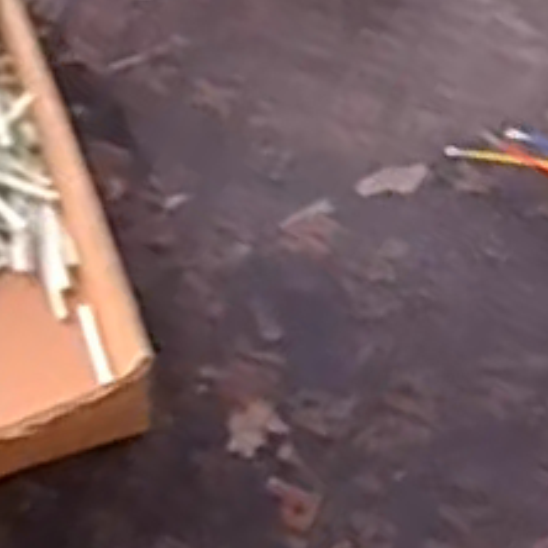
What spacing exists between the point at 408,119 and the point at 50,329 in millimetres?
280

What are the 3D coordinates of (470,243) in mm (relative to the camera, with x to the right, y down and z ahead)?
(124, -20, 892)

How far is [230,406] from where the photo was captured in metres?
0.824

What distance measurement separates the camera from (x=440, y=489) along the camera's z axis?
81.3 cm

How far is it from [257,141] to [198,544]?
26.8 cm

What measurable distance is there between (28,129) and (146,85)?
10.1cm

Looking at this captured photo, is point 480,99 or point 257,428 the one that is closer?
point 257,428

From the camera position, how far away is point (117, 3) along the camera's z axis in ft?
3.128

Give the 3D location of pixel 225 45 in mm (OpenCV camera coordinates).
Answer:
(-33, -157, 948)

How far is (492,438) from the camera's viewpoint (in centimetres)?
82.9

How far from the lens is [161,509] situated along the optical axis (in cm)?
79.6

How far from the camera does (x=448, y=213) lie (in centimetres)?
90.3

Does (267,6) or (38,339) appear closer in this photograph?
(38,339)

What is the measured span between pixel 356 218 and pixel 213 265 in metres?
0.100

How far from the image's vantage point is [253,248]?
34.37 inches

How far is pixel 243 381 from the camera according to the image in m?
0.834

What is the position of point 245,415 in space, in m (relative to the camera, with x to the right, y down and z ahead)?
(-0.017, 0.083, 0.824)

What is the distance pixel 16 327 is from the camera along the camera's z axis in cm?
83.4

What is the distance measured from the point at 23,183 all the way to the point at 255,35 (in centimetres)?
20.4

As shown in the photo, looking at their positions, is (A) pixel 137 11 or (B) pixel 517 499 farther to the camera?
(A) pixel 137 11

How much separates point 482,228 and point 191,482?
0.251m
